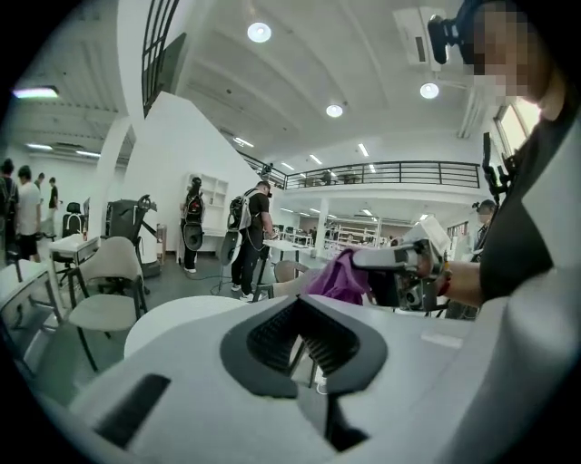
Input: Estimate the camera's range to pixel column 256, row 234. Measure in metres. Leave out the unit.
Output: 1.67
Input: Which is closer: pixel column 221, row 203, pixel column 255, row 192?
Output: pixel column 255, row 192
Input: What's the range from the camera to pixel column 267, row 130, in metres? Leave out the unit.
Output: 5.88
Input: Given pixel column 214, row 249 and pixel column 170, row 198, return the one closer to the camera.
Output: pixel column 170, row 198
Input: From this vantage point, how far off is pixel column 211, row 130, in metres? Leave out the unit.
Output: 2.67
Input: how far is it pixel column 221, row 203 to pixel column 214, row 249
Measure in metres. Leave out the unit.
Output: 1.21
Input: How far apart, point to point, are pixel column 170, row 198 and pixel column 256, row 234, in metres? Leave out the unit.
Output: 2.40
